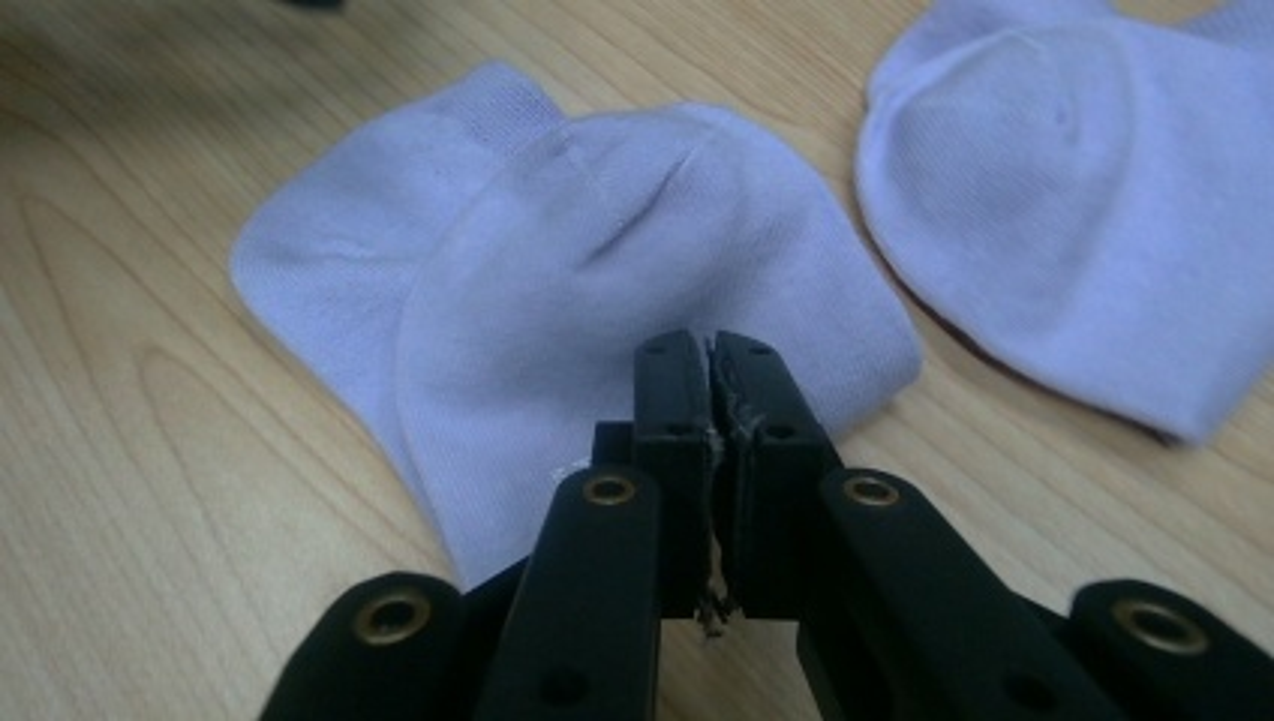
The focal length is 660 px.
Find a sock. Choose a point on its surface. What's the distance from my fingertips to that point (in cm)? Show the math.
Where the fingertips would meet: at (687, 398), depth ≈ 11.2 cm
Sock: at (395, 298), depth ≈ 12.0 cm
Forward = object depth - fingertip depth = 12.0 - 11.2 = 0.8 cm
Right of the fingertips ≈ -5.3 cm
Down from the fingertips ≈ -1.8 cm
Distance = sqrt(forward^2 + right^2 + down^2) = sqrt(0.8^2 + (-5.3)^2 + (-1.8)^2) = 5.7 cm
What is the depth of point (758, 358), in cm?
8.7
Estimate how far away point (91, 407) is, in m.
0.114
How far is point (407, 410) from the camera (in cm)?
11.1
